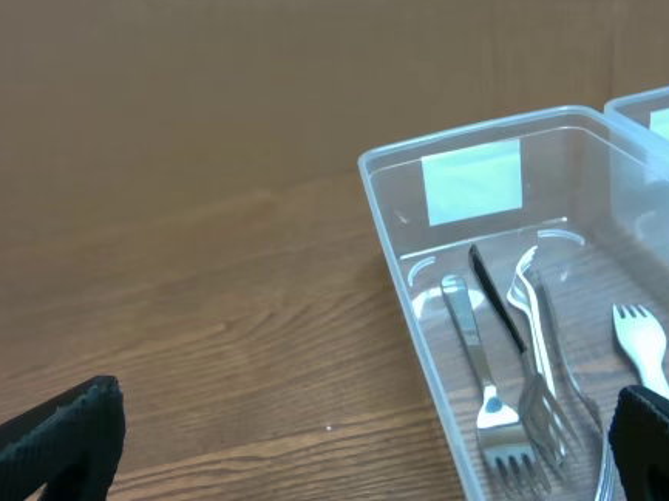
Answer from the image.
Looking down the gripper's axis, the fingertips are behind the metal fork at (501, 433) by 12.1 centimetres.
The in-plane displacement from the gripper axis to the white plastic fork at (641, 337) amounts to 16.4 centimetres to the right and 12.2 centimetres down.
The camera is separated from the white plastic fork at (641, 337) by 30.1 centimetres.
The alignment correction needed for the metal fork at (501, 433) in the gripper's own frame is 7.1 centimetres to the right and 14.7 centimetres down.
